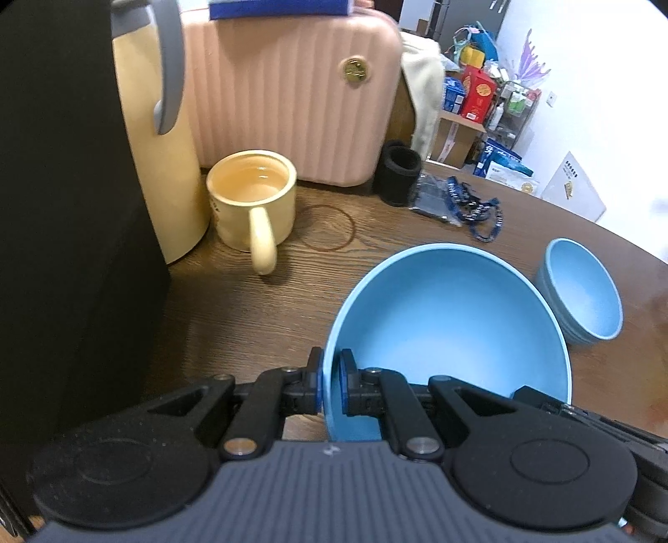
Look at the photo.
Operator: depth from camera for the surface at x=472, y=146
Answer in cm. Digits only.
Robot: 171.4
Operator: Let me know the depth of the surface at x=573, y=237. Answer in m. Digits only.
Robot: 0.447
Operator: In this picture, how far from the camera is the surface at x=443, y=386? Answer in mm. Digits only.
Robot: 87
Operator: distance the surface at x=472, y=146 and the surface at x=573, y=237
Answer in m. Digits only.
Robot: 1.537
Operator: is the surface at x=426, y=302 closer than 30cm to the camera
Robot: yes
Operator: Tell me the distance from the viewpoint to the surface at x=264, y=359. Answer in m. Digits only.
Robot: 0.273
